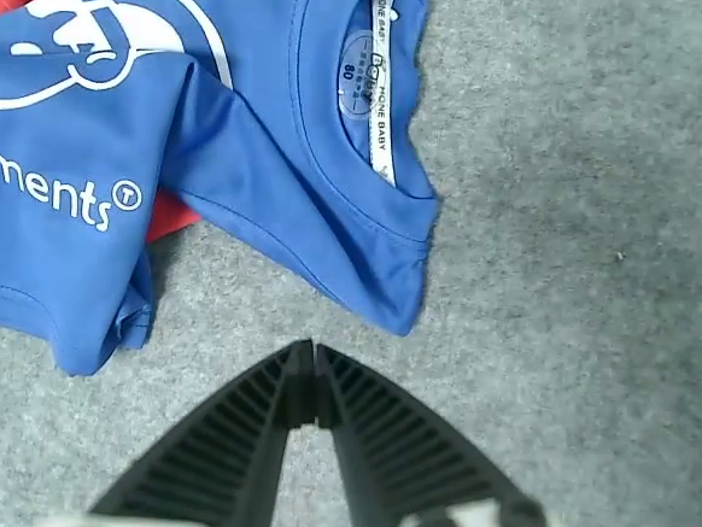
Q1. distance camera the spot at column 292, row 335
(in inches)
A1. 10.4 inches

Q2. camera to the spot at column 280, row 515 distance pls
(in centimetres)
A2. 26.6 centimetres

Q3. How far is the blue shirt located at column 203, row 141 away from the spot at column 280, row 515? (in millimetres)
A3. 181 millimetres

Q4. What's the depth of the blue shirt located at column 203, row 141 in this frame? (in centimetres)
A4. 23.9 centimetres

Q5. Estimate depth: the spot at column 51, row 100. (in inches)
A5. 8.2 inches

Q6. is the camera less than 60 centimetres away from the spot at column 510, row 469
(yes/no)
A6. yes

